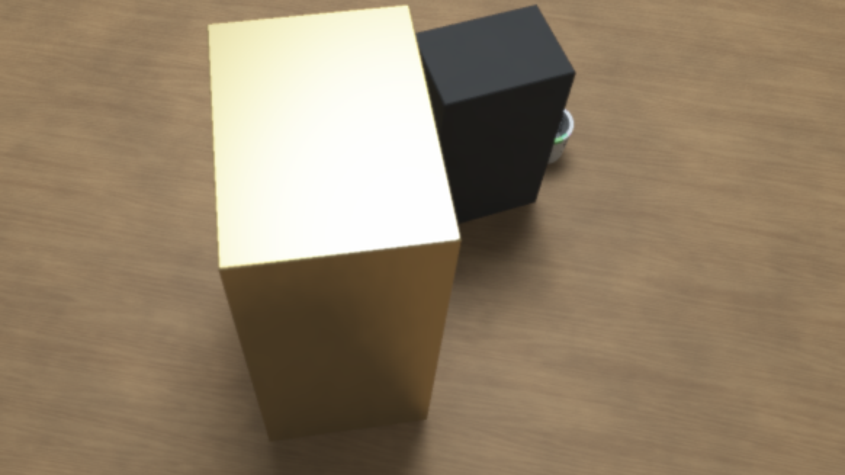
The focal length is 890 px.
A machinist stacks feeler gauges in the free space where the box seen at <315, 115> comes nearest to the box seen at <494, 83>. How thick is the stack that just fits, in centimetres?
2.3 cm.
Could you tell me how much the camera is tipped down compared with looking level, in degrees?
61°.
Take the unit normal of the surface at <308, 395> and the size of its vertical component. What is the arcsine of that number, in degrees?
0°.
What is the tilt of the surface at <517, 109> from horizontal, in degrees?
90°.
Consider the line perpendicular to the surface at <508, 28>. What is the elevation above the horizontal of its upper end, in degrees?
90°.
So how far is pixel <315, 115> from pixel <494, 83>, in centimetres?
15.3 cm.
